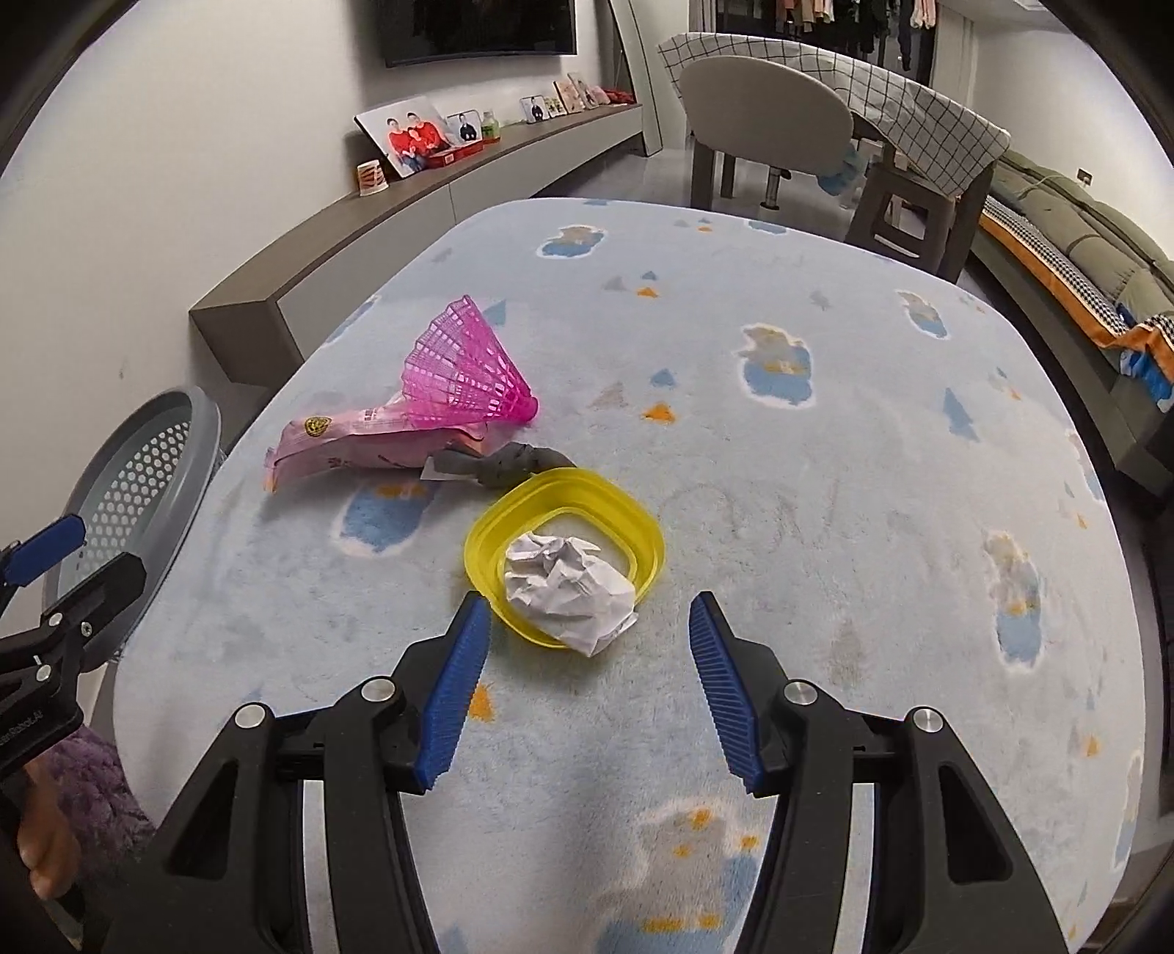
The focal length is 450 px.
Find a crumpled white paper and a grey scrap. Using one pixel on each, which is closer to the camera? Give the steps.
Crumpled white paper: at (569, 591), depth ≈ 15.2 cm
Grey scrap: at (514, 463), depth ≈ 20.3 cm
Comparison: 15.2 < 20.3
Closer to the camera: crumpled white paper
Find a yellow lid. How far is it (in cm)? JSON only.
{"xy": [566, 505], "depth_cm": 20.2}
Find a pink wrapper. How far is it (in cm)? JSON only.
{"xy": [353, 445], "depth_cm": 20.4}
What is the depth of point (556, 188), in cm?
166.6
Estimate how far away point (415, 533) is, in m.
0.204
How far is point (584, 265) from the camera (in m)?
0.349
